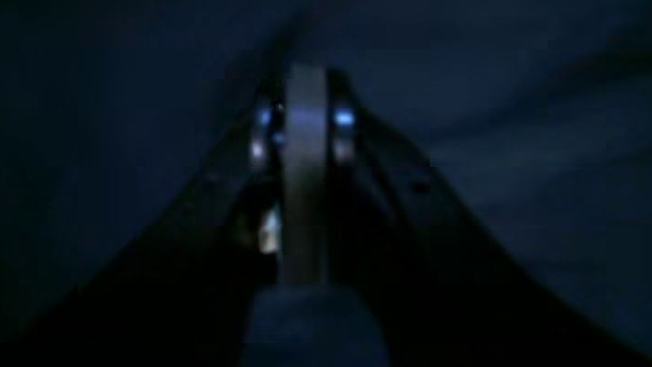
Depth check: which is nearer the camera, the surface at 416,127 or the surface at 118,125? the surface at 416,127
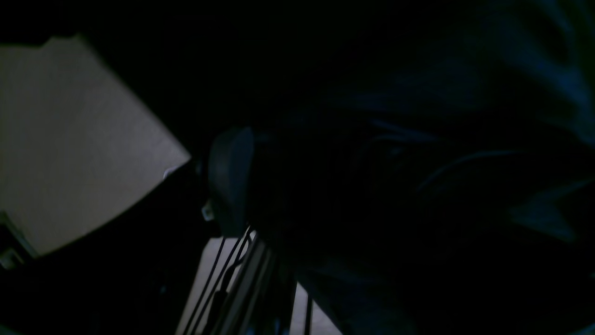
Depth check: which is nearer the camera, the surface at 12,130 or the surface at 540,117? the surface at 540,117
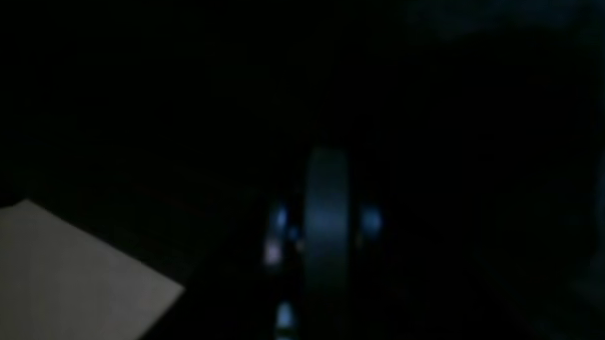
Depth check: which is nearer the camera, the surface at 85,259 or the surface at 324,202? the surface at 324,202
